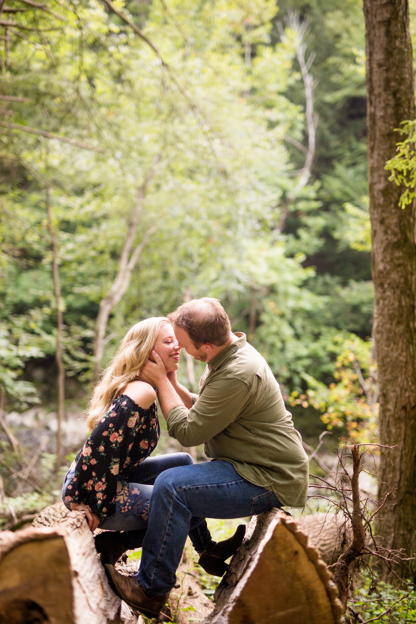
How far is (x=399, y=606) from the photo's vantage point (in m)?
2.37

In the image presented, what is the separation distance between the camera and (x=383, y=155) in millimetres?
3035

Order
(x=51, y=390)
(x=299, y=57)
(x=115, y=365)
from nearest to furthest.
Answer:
(x=115, y=365), (x=51, y=390), (x=299, y=57)

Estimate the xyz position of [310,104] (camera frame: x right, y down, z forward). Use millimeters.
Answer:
(3256, -6616, 12852)

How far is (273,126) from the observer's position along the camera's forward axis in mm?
12500

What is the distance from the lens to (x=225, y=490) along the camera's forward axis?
72.3 inches

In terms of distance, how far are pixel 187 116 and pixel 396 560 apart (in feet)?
20.9

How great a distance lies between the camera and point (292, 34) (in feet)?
35.7

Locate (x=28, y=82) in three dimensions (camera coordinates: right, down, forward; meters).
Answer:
(-2.07, -2.64, 4.63)

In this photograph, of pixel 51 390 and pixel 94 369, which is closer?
pixel 94 369

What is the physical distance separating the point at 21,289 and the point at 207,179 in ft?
16.4

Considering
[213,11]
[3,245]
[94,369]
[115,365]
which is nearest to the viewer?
[115,365]

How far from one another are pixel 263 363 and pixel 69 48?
21.0ft

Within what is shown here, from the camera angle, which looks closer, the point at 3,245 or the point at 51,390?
the point at 3,245

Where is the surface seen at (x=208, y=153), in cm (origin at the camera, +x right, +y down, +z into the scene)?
(1, -289, 735)

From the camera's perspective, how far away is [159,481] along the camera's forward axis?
185cm

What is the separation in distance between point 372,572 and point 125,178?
7.38 metres

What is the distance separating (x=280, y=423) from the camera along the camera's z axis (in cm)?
198

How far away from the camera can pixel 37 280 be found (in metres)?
9.52

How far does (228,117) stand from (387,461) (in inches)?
285

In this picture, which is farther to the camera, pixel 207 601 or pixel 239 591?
pixel 207 601

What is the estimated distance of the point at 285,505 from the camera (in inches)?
75.2

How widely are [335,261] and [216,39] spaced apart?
686 centimetres
